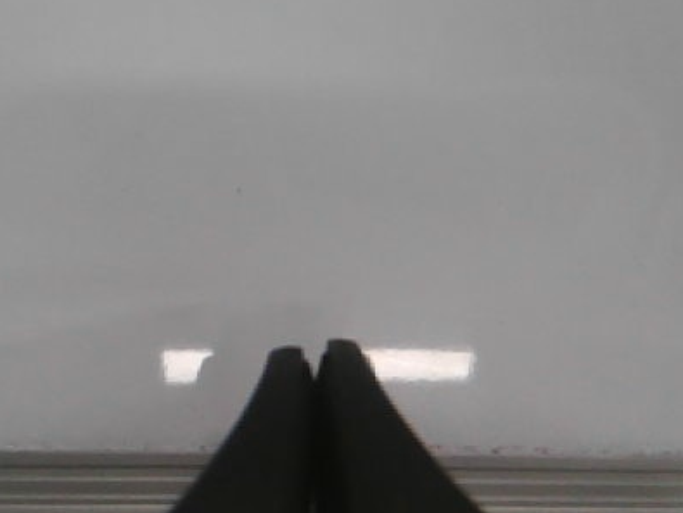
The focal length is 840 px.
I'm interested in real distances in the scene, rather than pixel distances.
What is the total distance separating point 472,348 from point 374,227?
0.095 ft

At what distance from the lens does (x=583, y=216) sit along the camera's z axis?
16.3 cm

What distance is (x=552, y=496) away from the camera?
0.151 meters

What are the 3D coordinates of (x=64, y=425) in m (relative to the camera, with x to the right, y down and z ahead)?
(-0.050, 0.030, 0.156)

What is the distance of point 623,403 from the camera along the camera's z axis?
0.162 m

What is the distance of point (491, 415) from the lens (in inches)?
6.30

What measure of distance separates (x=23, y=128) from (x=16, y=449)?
5.8 cm

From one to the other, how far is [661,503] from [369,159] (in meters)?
0.079

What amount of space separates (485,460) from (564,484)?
1.4 cm

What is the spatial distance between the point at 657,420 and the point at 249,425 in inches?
3.87

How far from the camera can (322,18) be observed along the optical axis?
161 mm

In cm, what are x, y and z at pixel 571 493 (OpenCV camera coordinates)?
(3.9, 4.0, 15.2)

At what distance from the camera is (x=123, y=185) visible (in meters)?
0.159

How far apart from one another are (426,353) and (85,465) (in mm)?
63

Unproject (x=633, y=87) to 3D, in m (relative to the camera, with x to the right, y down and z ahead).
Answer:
(0.057, -0.033, 0.164)

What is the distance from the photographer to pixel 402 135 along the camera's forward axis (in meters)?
0.162

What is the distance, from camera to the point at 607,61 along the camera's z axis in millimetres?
164

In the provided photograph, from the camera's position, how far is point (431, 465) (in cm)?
8.6
